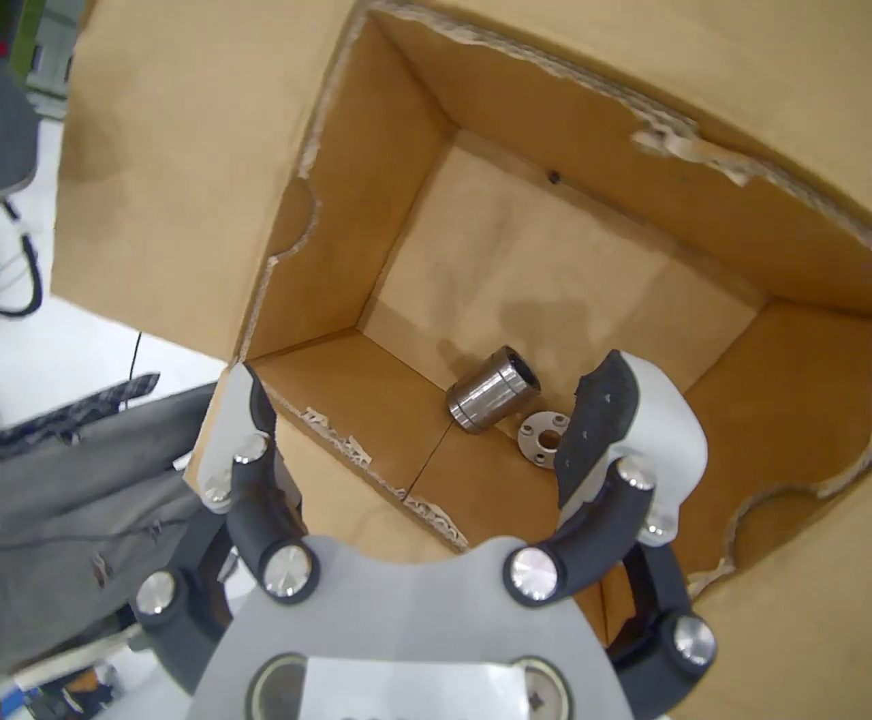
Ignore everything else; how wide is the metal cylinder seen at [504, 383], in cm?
4.6 cm
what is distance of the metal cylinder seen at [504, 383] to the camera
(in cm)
26.8 cm
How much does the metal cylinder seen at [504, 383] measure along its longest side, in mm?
81 mm
